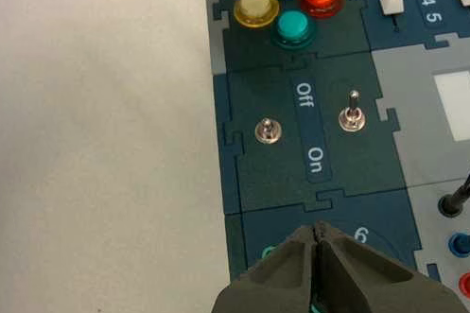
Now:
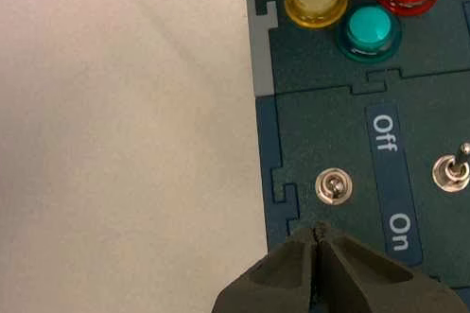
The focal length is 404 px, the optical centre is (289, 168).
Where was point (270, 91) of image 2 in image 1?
[223, 71]
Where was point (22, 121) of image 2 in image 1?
[25, 118]
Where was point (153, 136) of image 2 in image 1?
[135, 125]
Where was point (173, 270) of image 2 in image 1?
[151, 228]
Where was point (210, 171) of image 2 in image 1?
[182, 150]
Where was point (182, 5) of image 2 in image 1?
[160, 26]
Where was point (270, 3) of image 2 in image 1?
[224, 12]
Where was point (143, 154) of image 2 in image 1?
[127, 139]
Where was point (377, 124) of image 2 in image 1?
[300, 89]
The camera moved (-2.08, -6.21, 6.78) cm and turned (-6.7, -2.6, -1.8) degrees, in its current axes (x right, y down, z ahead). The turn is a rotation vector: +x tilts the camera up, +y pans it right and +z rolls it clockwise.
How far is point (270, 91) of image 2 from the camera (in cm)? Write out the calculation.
Match in image 1: (223, 71)
Lens distortion: small
With the camera's turn undone = (223, 71) rotated by (6.7, 2.6, 1.8) degrees = (244, 18)
Shift in y = 18 - 91 = -73 px
Pixels from centre = 18 - 168 = -150 px
Depth = (focal length * move down - pixels from centre * move ahead) / shift = (404 * (-6.21) - (-150) * 6.78) / (-73) = (-2508.84 - (-1017)) / (-73) = -1491.84 / (-73) = 20.4 cm
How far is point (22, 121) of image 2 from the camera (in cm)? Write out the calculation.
Match in image 1: (25, 118)
Lens distortion: small
With the camera's turn undone = (25, 118) rotated by (6.7, 2.6, 1.8) degrees = (47, 63)
Shift in y = 63 - 121 = -58 px
Pixels from centre = 63 - 168 = -105 px
Depth = (focal length * move down - pixels from centre * move ahead) / shift = (404 * (-6.21) - (-105) * 6.78) / (-58) = (-2508.84 - (-711.9)) / (-58) = -1796.94 / (-58) = 31.0 cm
